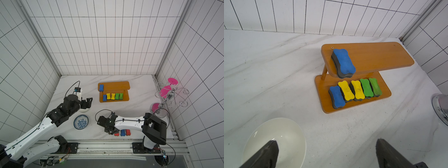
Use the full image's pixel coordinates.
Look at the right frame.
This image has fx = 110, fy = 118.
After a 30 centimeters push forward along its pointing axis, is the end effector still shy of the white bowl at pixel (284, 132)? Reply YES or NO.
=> NO
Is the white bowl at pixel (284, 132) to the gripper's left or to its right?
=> left
